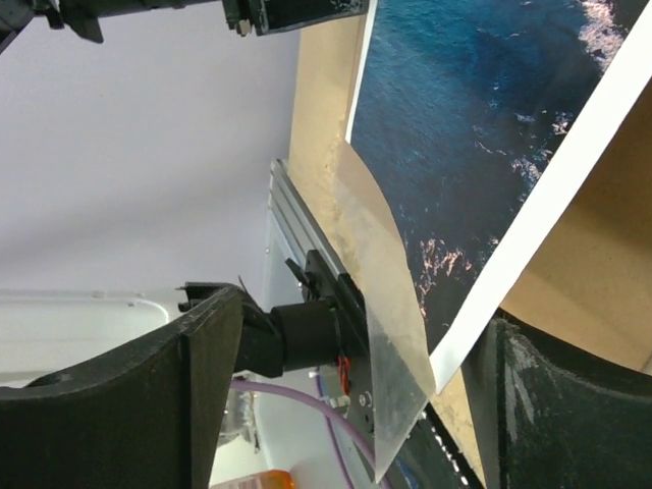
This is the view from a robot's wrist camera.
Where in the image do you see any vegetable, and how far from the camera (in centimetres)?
I can't find the vegetable in this picture.

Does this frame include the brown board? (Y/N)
Y.

